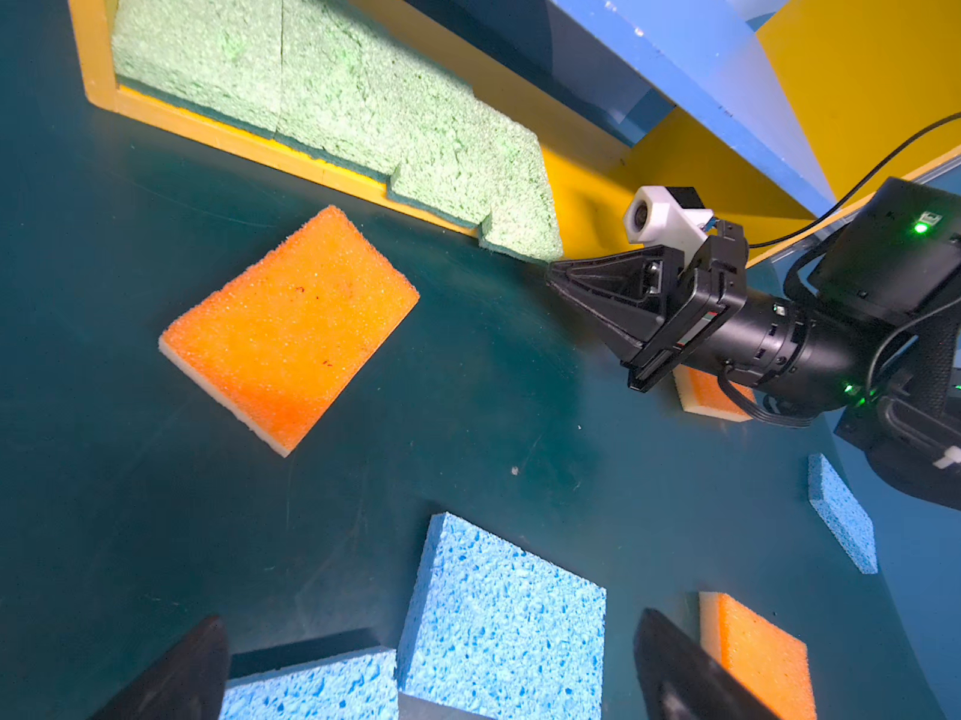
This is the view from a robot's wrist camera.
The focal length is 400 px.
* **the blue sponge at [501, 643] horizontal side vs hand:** right
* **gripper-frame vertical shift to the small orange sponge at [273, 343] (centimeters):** 2.4 up
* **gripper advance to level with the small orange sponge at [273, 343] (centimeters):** 10.9
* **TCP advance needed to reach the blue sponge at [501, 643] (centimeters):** 6.5
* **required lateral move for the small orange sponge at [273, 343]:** left
